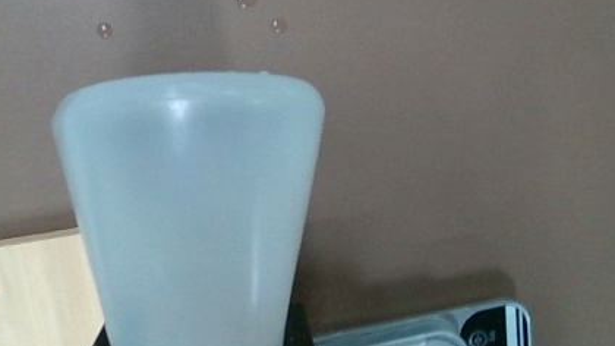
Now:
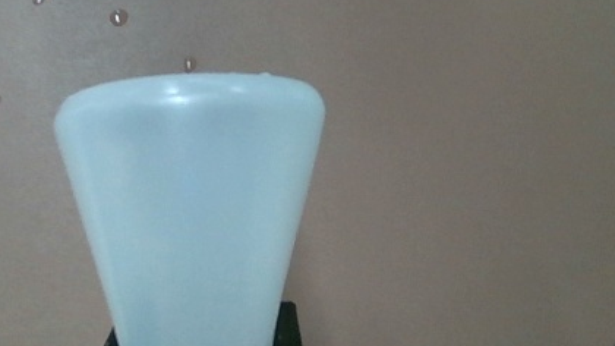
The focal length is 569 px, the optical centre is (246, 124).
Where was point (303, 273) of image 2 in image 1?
[325, 122]
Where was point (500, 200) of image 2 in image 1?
[517, 55]
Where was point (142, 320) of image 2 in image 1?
moved
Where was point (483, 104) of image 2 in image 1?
out of view
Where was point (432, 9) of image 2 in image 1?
out of view
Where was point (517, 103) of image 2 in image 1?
out of view
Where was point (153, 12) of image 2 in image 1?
out of view
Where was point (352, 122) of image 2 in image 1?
out of view
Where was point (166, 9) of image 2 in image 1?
out of view
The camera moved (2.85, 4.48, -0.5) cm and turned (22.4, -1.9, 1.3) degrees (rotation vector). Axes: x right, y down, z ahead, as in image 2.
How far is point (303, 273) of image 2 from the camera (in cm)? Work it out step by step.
Match in image 1: (325, 122)
Lens distortion: small
With the camera's turn undone = (325, 122) rotated by (-22.4, 1.9, -1.3) degrees = (354, 355)
Shift in y = 355 - 273 = 82 px
Pixels from centre = 355 - 124 = 231 px
Depth = (focal length · move down - pixels from centre · move ahead) / shift = (569 · 4.48 - 231 · (-0.5)) / 82 = (2549.12 - (-115.5)) / 82 = 2664.62 / 82 = 32.5 cm
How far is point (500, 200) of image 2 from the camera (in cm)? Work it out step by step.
Match in image 1: (517, 55)
Lens distortion: small
With the camera's turn undone = (517, 55) rotated by (-22.4, 1.9, -1.3) degrees = (550, 276)
Shift in y = 276 - 200 = 76 px
Pixels from centre = 276 - 124 = 152 px
Depth = (focal length · move down - pixels from centre · move ahead) / shift = (569 · 4.48 - 152 · (-0.5)) / 76 = (2549.12 - (-76)) / 76 = 2625.12 / 76 = 34.5 cm
